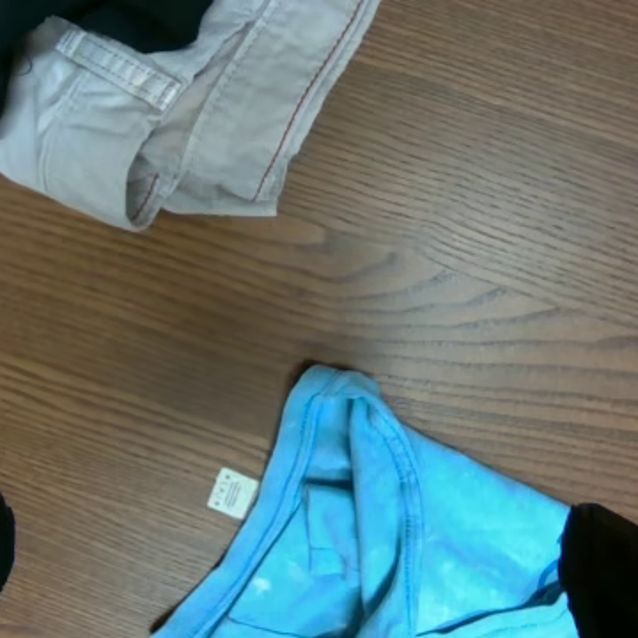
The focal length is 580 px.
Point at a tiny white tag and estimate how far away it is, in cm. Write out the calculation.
Pixel: (233, 491)
Opposite edges: (212, 485), (252, 501)
Apparent size = √((252 - 212)² + (501 - 485)²) = 43 px
True size ≈ 2.5 cm
Depth = focal length · true size / apparent size = 580 · 2.5 / 43 = 33.7 cm
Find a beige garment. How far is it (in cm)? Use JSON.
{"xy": [185, 123], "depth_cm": 20.9}
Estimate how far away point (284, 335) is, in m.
0.320
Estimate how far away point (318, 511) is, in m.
0.323
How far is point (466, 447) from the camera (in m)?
0.323
